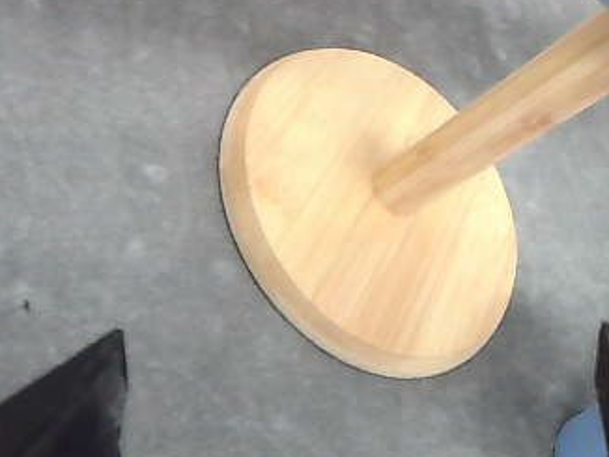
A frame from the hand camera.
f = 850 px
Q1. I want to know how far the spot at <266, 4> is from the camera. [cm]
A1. Approximately 39 cm

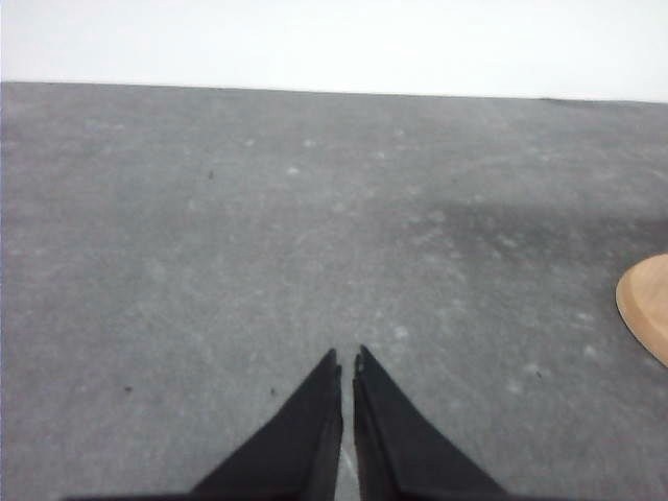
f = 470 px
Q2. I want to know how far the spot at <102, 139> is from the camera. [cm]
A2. Approximately 51 cm

